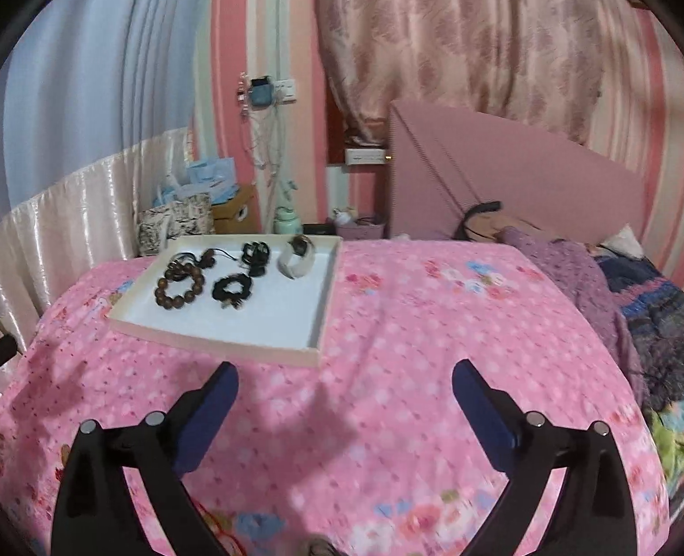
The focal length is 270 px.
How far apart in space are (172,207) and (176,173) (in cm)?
43.8

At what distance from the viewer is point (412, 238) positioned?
1.028 metres

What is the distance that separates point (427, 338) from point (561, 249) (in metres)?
0.812

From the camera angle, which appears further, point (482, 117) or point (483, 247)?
point (482, 117)

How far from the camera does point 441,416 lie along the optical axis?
22.7cm

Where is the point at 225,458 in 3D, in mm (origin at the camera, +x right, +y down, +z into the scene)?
(-106, 164, 191)

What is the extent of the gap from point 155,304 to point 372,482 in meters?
0.392

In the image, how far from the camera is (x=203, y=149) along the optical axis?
925 millimetres

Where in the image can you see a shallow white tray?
(319, 303)

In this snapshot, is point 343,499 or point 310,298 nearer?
point 343,499

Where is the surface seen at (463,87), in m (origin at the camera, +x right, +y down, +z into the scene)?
(0.470, -0.745, 0.794)

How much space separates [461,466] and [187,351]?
32.8 cm

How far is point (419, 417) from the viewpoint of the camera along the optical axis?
0.228 metres

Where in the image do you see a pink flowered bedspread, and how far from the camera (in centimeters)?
(431, 329), 31.6 centimeters

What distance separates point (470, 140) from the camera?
0.869 metres

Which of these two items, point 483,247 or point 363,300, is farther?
point 483,247

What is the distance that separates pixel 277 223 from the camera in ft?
3.453

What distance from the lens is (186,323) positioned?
1.092 ft

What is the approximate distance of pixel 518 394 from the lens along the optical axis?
0.232 meters
